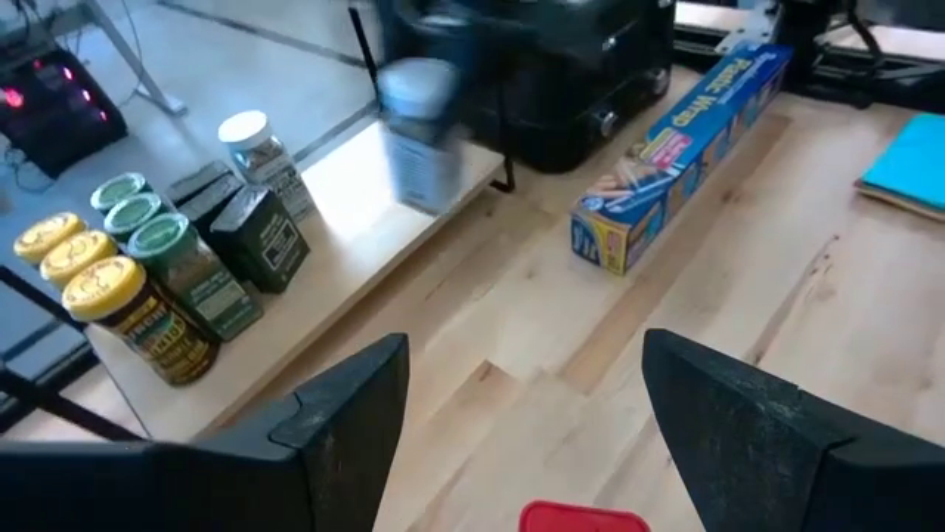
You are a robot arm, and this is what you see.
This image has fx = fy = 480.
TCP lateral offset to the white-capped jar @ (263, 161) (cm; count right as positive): -20.8
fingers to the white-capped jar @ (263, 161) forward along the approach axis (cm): 35.1
